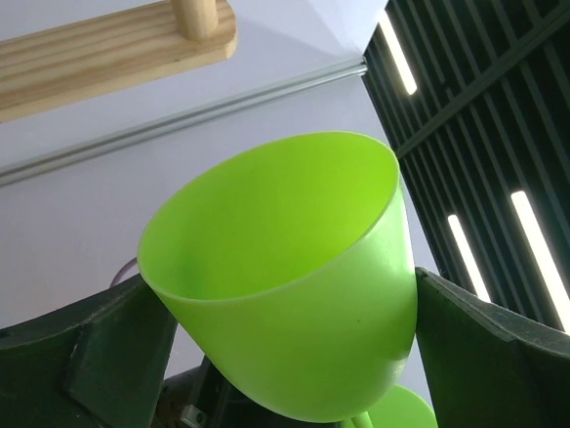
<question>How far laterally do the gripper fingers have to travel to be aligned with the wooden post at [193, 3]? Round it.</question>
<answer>7 cm to the left</answer>
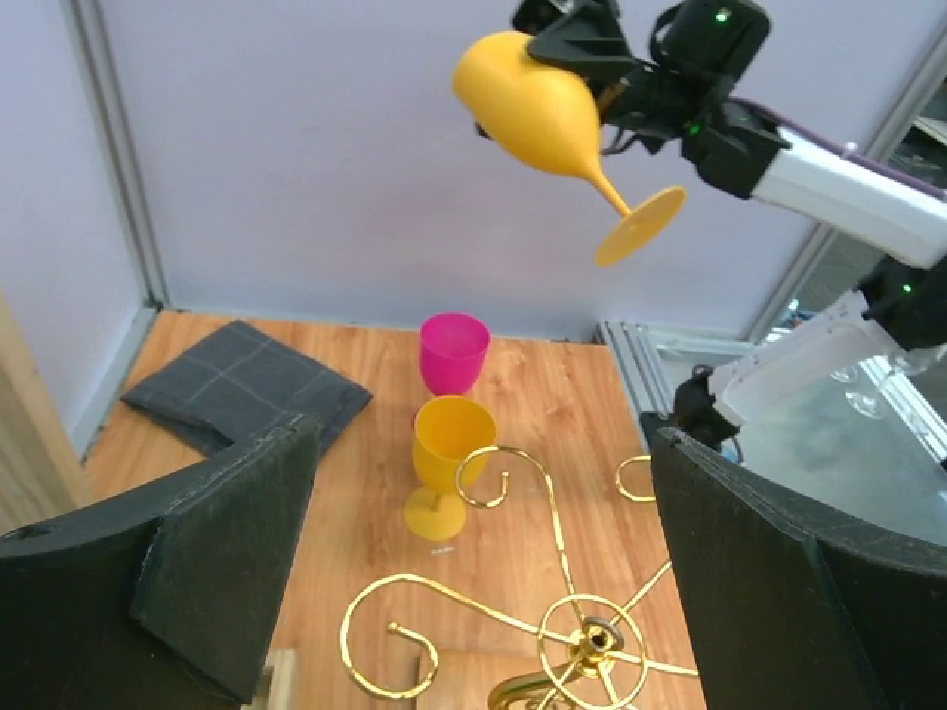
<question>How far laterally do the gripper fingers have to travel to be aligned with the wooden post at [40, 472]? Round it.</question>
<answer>21 cm to the left</answer>
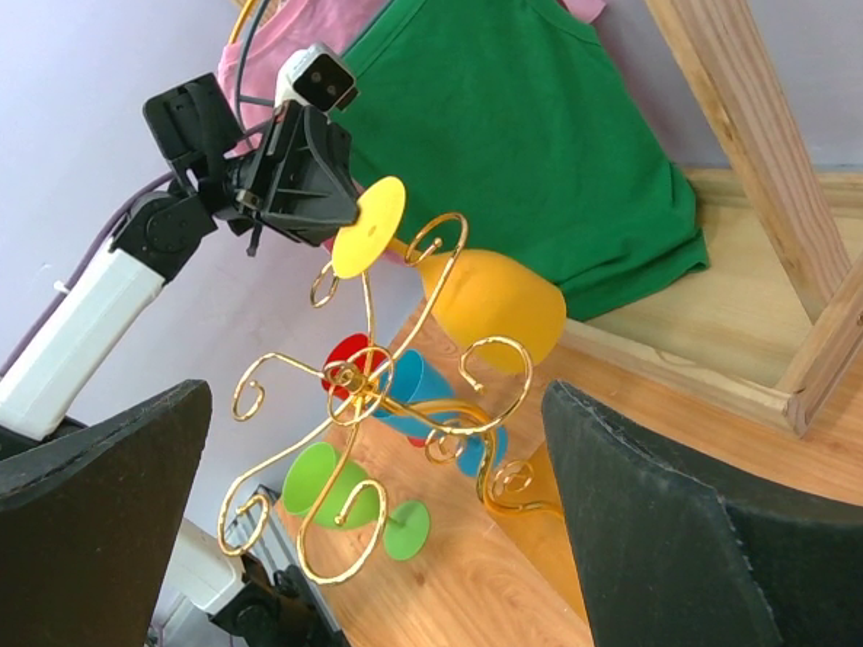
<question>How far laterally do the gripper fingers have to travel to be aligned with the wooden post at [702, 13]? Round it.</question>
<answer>17 cm to the right</answer>
